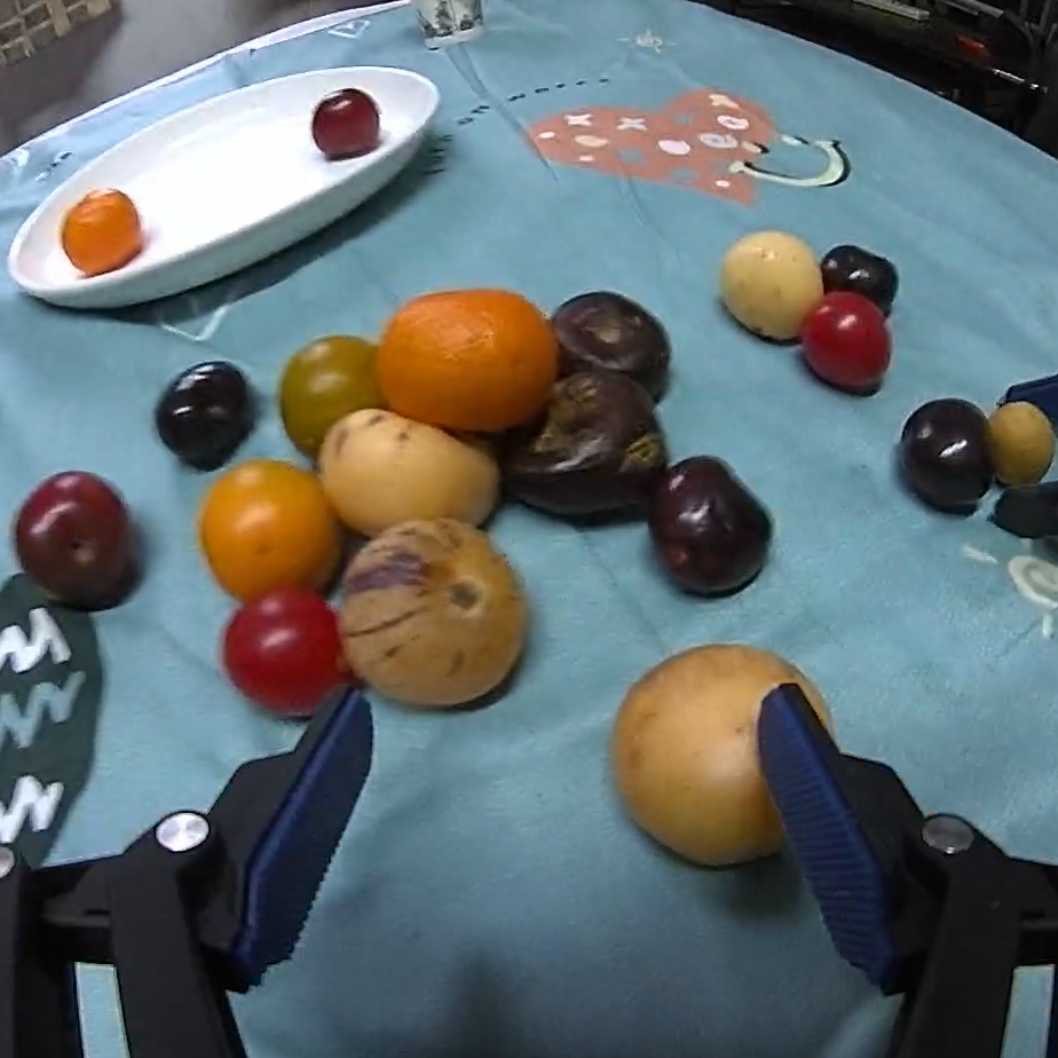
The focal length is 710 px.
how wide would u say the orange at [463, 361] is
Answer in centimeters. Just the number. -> 4.3
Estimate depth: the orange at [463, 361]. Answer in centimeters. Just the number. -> 15.7
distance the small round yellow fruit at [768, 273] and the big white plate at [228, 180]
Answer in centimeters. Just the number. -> 31.5
